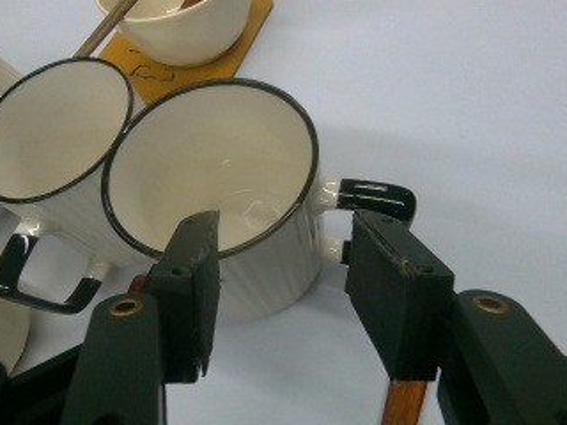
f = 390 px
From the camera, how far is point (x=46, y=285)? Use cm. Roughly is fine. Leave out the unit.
24

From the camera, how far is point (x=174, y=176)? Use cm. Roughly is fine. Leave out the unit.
20

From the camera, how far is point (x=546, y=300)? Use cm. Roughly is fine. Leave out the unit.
20

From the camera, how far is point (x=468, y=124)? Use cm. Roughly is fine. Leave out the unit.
25

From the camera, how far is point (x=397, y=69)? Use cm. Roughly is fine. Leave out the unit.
28

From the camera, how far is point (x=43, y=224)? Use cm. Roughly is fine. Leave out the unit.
17

